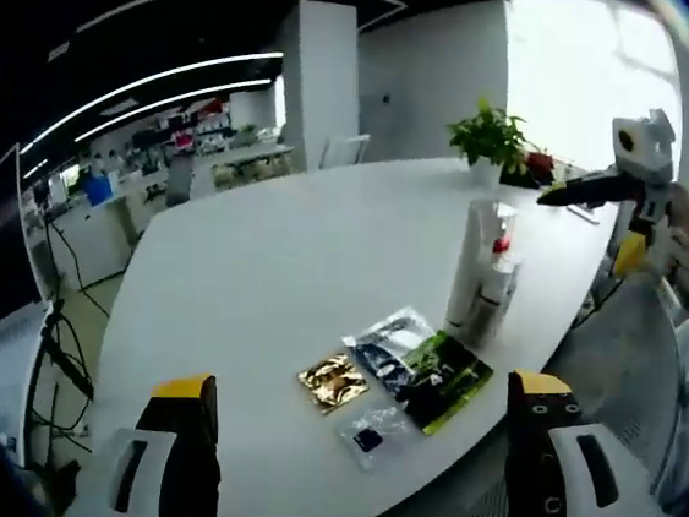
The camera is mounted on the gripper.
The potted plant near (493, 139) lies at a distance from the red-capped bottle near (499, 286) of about 891 millimeters.
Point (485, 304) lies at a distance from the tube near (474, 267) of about 48 millimeters.
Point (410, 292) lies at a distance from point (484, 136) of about 854 millimeters.
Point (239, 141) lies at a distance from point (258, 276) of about 3999 millimeters.
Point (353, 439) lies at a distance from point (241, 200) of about 868 millimeters.
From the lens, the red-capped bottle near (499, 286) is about 235 millimeters away.
